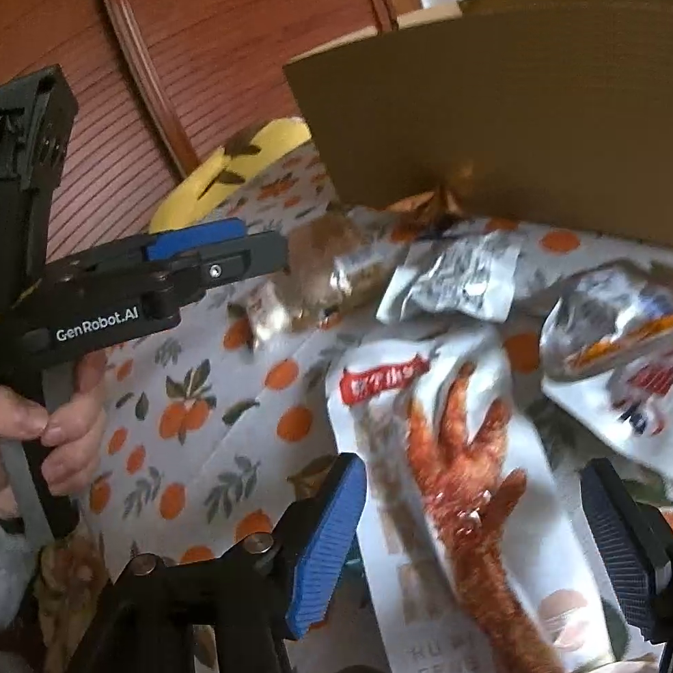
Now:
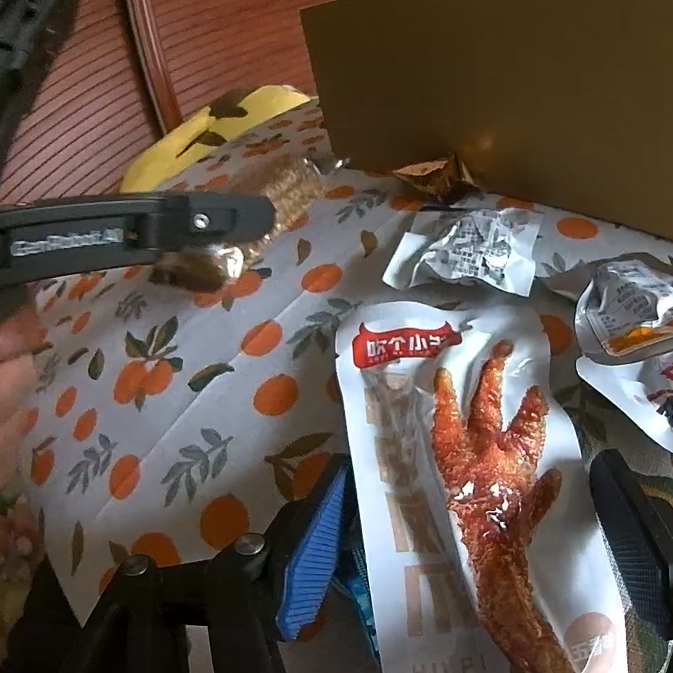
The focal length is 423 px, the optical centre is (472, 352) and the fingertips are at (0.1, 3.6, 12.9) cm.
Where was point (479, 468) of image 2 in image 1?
[448, 476]
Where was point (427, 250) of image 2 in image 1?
[414, 284]
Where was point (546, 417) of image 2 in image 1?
[508, 425]
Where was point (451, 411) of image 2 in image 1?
[423, 432]
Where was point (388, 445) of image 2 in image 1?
[377, 467]
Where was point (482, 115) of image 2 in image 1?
[464, 146]
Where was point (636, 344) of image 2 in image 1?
[595, 358]
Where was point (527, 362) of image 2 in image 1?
[494, 381]
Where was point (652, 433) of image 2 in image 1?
[612, 440]
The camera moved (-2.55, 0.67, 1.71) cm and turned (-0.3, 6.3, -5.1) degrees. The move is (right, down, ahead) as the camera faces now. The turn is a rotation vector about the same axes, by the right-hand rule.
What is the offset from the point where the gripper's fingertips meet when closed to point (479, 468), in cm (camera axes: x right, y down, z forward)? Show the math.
Same point in image 1: (448, 476)
Lens distortion: small
With the camera's turn undone = (448, 476) rotated by (0.3, -6.3, 5.1) degrees = (390, 471)
Shift in x = 390 − 479 = -89 px
Pixels from centre = 390 − 472 = -82 px
Depth = (focal length × move right − pixels from centre × move ahead) ÷ shift = (423 × (-2.55) − (-82) × 1.71) ÷ (-89) = (-1078.65 − (-140.22)) ÷ (-89) = -938.43 ÷ (-89) = 10.5 cm
Right of the camera = (x − centre x) × depth ÷ focal length = (479 − 472) × 10.5 ÷ 423 = 0.2 cm
Down from the camera = (y − centre y) × depth ÷ focal length = (468 − 352) × 10.5 ÷ 423 = 2.9 cm
Offset = (right, down, depth) − fingertips = (0.2, 2.9, 10.5) − (0.1, 3.6, 12.9) = (0.1, -0.7, -2.4) cm
Would closing now pinch that exact spot? maybe
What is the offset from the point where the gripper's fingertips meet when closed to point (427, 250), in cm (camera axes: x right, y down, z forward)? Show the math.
Same point in image 1: (414, 284)
Lens distortion: small
With the camera's turn undone = (414, 284) rotated by (0.3, -6.3, 5.1) degrees = (372, 273)
Shift in x = 372 − 427 = -55 px
Pixels from centre = 372 − 472 = -100 px
Depth = (focal length × move right − pixels from centre × move ahead) ÷ shift = (423 × (-2.55) − (-100) × 1.71) ÷ (-55) = (-1078.65 − (-171)) ÷ (-55) = -907.65 ÷ (-55) = 16.5 cm
Right of the camera = (x − centre x) × depth ÷ focal length = (427 − 472) × 16.5 ÷ 423 = -1.8 cm
Down from the camera = (y − centre y) × depth ÷ focal length = (250 − 352) × 16.5 ÷ 423 = -4.0 cm
Offset = (right, down, depth) − fingertips = (-1.8, -4.0, 16.5) − (0.1, 3.6, 12.9) = (-1.9, -7.6, 3.6) cm
Would closing now pinch that exact spot? no
